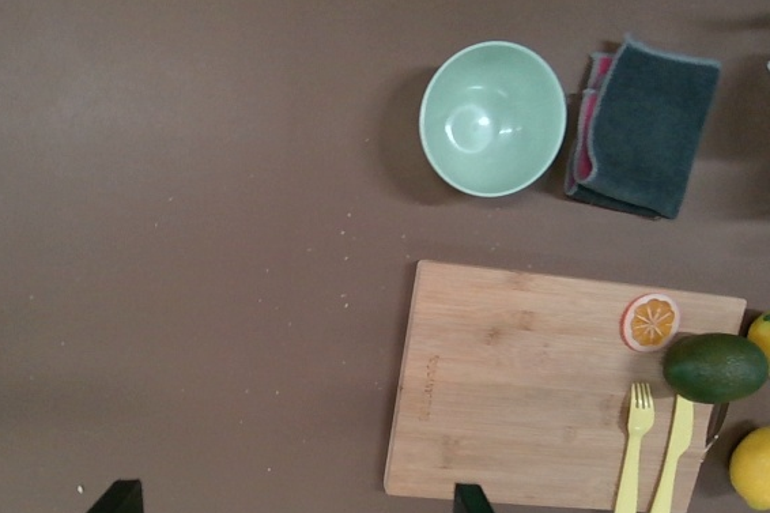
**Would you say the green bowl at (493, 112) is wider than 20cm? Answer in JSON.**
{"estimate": false}

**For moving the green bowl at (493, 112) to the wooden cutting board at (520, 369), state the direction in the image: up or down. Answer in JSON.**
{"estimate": "down"}

